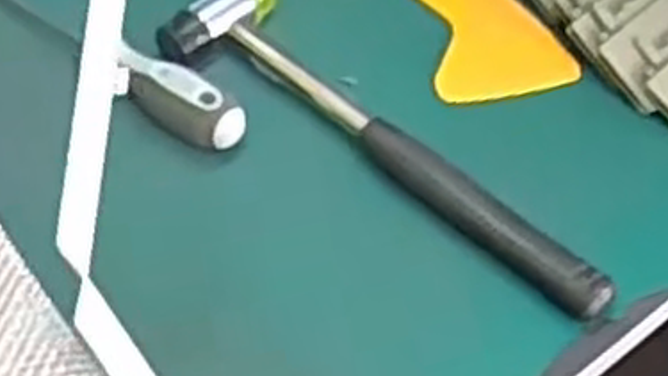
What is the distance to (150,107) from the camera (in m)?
0.572

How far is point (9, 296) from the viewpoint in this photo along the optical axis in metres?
0.458

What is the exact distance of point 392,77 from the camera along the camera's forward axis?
0.613 metres

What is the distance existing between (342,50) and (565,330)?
0.596 feet

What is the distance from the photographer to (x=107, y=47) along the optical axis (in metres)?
0.462

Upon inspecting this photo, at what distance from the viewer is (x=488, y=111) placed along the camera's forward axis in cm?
60.5

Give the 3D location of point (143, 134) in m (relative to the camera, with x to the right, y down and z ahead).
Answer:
(-0.084, -0.024, 0.575)

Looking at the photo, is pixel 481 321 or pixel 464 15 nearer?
pixel 481 321

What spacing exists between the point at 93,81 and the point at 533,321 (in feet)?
0.699

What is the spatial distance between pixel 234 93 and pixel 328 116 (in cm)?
4.5

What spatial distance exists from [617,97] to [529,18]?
61mm

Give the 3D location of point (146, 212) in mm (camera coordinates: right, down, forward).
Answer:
(-83, 11, 578)

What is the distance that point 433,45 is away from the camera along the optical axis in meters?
0.623

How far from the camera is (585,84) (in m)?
0.608

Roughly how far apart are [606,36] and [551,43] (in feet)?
0.094

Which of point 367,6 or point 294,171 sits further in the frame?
point 367,6

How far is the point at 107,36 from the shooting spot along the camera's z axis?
0.462 meters

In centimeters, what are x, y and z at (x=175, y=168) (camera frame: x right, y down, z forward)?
(-7.0, -0.9, 57.8)

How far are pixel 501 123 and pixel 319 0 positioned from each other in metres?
0.114

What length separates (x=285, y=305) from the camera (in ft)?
1.902
